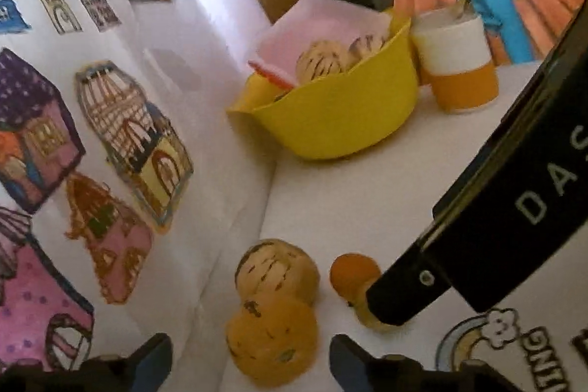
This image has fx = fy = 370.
Pushing the small orange fruit at column 351, row 271 to the yellow bowl at column 338, row 115 moves it, in depth from the camera, farther
To place the small orange fruit at column 351, row 271 at the orange-and-white cup at column 456, row 57, the robot would have to move it horizontally to the right in the image.
In this photo, the way the orange-and-white cup at column 456, row 57 must go, left or right, to reach the blemished fruit at column 272, row 336 is left.
The answer for where the small orange fruit at column 351, row 271 is vertically in the image relative to the yellow bowl at column 338, row 115 is down.
the depth move for the orange-and-white cup at column 456, row 57 to reach the blemished fruit at column 272, row 336, relative to the camera, is closer
Left/right direction to push the orange-and-white cup at column 456, row 57 to the yellow bowl at column 338, row 115: left.
the on-screen vertical direction for getting the small orange fruit at column 351, row 271 to the orange-and-white cup at column 456, row 57 is up
The blemished fruit at column 272, row 336 is the target; the vertical direction the small orange fruit at column 351, row 271 needs to travel in the image is down.
